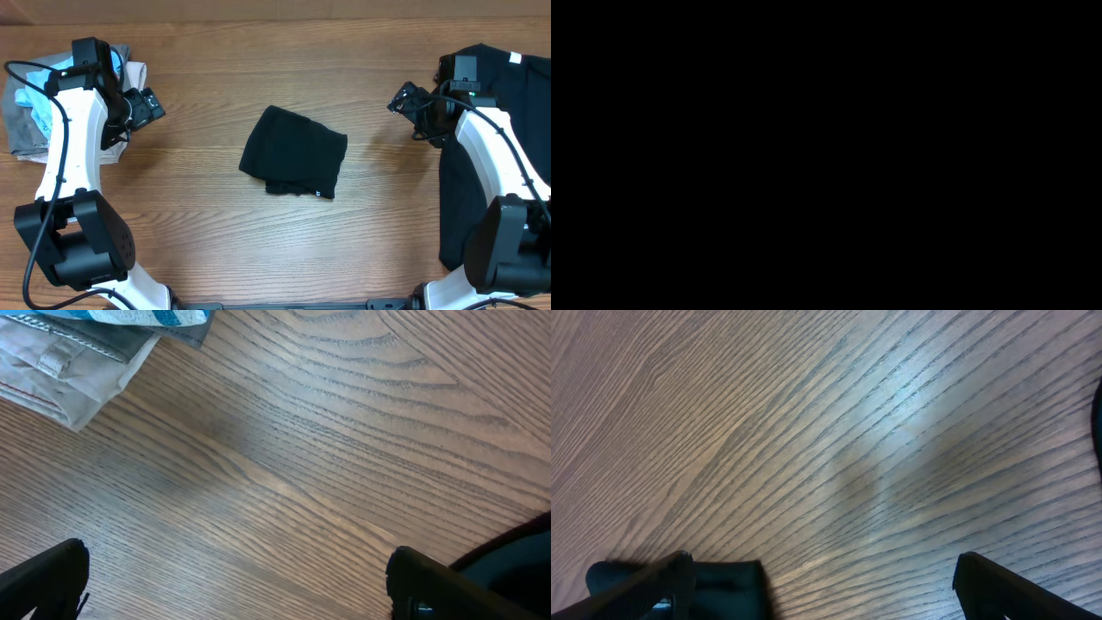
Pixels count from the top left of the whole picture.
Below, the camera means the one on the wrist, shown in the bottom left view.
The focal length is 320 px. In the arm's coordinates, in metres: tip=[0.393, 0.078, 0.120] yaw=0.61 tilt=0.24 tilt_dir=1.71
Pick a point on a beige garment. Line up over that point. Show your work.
Beige garment: pixel (34, 362)
Where the gripper would land: (218, 450)
Error right in the image: about -0.094 m
Error up in the image: about 0.058 m
Image right, in the arm's axes = (cos(yaw), sin(yaw)) = (cos(0.61), sin(0.61)) = (0.820, 0.573)
Image up, in the arm's axes = (-sin(yaw), cos(yaw)) = (-0.573, 0.820)
Move = error right * image right + error up * image up = -0.094 * (0.820, 0.573) + 0.058 * (-0.573, 0.820) = (-0.110, -0.006) m
Goal = tip + move = (0.393, 0.078) + (-0.110, -0.006) = (0.283, 0.072) m
Length of the move = sqrt((-0.110)^2 + (-0.006)^2) = 0.110 m
Lined up to begin with (within 0.02 m)? 0.110 >= 0.02, so no
